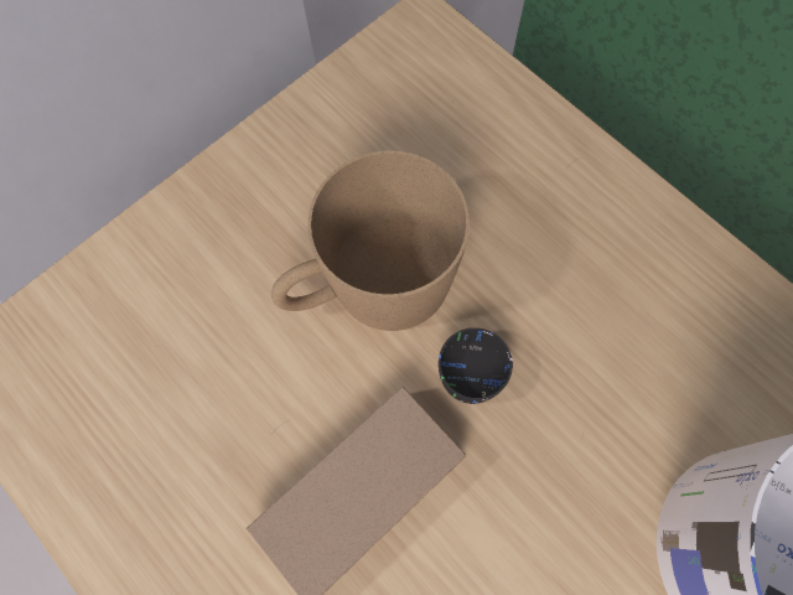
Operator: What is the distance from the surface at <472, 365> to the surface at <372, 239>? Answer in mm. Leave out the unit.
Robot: 119
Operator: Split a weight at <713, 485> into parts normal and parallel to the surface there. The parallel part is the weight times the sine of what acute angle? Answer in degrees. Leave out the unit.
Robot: 89
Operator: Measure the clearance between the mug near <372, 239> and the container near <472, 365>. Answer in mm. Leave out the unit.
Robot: 22
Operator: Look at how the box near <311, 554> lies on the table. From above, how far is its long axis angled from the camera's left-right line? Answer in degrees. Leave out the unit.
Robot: 42
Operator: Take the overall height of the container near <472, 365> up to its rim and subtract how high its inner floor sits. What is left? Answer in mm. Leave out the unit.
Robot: 20
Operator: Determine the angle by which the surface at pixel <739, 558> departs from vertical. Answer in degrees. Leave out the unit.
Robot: 1
